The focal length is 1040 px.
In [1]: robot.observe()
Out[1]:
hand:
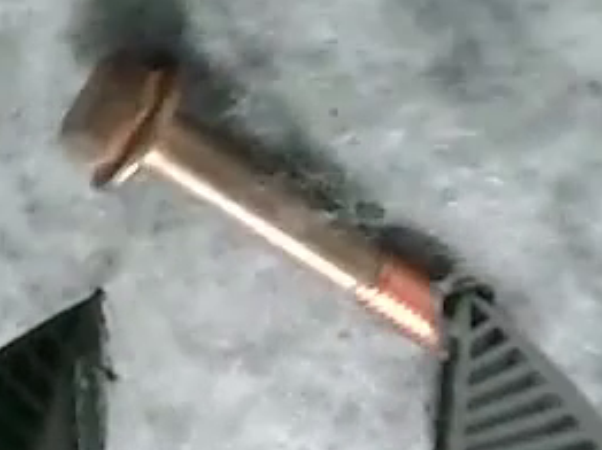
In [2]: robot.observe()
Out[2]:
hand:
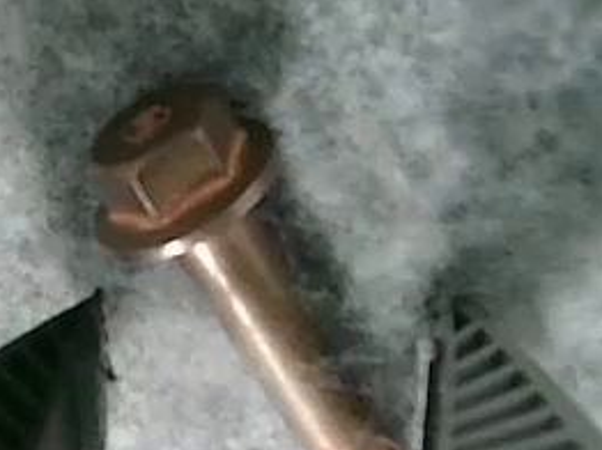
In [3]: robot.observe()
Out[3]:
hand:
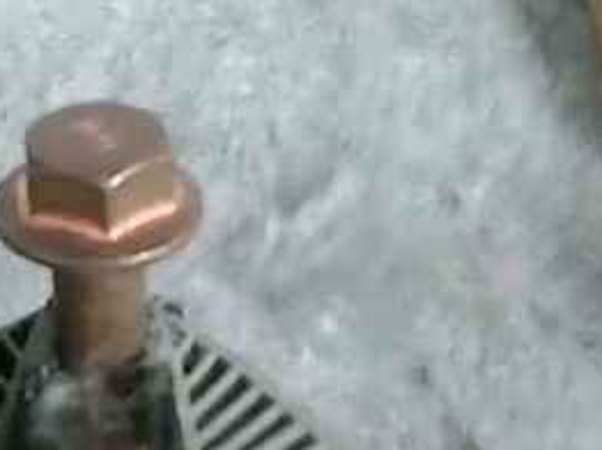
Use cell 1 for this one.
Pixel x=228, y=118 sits 13.7 cm from the camera.
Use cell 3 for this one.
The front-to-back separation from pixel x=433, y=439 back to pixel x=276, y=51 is 4.0 cm.
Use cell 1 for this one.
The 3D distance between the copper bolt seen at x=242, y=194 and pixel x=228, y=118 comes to 1.0 cm.
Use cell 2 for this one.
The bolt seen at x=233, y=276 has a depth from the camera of 11.0 cm.
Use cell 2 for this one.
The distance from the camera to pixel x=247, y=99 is 10.6 cm.
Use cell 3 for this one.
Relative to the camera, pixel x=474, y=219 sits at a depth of 25.0 cm.
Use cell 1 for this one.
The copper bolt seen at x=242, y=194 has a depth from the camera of 13.9 cm.
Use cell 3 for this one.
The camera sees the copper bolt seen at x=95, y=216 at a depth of 10.2 cm.
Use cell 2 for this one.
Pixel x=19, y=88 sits 10.5 cm from the camera.
